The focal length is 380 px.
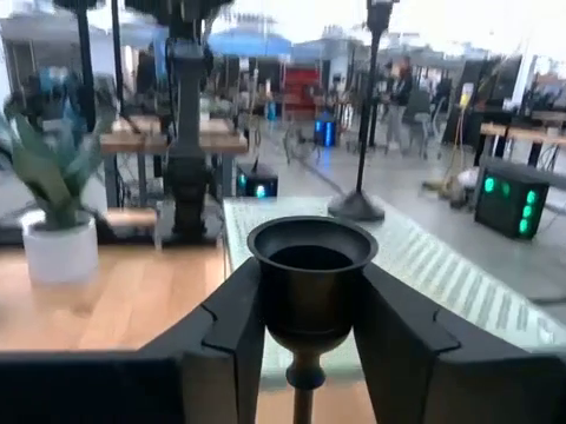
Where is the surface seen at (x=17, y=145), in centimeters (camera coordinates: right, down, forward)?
(-33.1, -8.3, 46.5)

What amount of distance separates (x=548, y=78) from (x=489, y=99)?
24.35 inches

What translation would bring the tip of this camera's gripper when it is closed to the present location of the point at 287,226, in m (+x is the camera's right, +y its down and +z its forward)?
(-0.007, -0.013, 0.004)

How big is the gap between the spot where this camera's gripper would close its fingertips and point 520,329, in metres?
0.219

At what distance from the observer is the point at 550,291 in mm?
2370

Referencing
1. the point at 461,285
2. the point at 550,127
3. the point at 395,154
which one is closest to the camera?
the point at 461,285

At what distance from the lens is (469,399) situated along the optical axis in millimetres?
51

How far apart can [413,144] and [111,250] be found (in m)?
5.652

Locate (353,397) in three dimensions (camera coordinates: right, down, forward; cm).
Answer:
(6.7, 17.9, 36.9)

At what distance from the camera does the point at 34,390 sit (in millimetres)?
34

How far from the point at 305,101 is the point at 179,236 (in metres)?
5.352

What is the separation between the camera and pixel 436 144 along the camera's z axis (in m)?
5.555

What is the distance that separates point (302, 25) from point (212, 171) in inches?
207.61

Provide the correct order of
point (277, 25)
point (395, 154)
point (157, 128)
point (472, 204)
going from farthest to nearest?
point (395, 154), point (277, 25), point (472, 204), point (157, 128)

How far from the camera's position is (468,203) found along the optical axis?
3958 millimetres

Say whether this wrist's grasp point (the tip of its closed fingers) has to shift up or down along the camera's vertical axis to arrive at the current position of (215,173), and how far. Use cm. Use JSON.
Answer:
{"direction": "up", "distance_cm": 8.7}

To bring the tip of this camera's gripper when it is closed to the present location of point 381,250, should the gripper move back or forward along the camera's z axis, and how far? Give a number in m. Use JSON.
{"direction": "forward", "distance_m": 0.258}

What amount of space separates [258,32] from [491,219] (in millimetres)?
3908

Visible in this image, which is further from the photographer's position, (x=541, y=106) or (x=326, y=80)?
(x=326, y=80)

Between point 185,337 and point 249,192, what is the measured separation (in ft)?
8.969

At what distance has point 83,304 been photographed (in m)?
0.489

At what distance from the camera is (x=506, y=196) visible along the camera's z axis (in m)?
3.185

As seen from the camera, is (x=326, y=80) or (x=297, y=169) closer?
(x=297, y=169)

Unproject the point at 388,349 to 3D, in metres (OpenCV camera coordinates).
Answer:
(0.021, 0.027, 0.076)

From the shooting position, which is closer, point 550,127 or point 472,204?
point 550,127

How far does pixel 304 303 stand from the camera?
92mm

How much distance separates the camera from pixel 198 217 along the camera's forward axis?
2.280 ft
